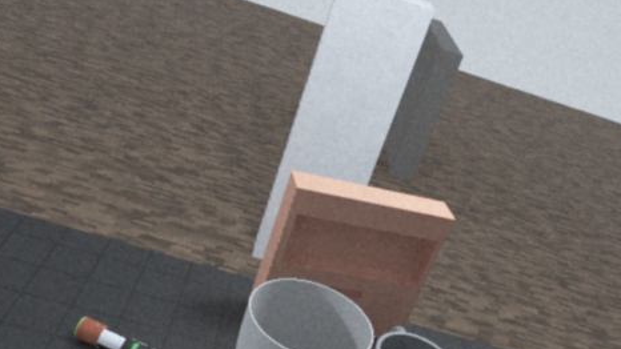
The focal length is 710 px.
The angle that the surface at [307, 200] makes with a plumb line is 0°.
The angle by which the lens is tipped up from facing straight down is 67°.
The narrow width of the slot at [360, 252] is 2.1 inches.
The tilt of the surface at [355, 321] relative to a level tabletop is 89°.
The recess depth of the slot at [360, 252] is 0.8 inches.
